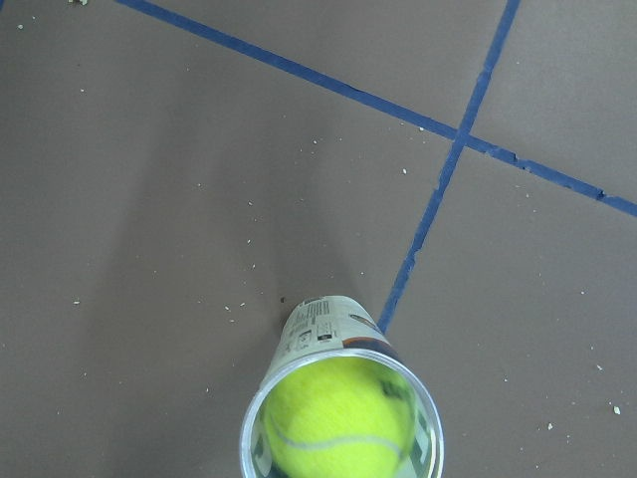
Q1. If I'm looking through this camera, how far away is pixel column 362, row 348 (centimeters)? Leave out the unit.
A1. 18.2

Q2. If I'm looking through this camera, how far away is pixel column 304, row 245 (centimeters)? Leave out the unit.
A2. 38.3

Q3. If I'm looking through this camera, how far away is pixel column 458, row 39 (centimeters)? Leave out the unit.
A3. 38.2

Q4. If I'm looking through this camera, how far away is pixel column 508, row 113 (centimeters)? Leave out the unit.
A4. 38.1

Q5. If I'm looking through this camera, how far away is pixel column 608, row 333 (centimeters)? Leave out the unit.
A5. 38.2

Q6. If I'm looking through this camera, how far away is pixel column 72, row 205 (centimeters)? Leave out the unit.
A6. 38.4

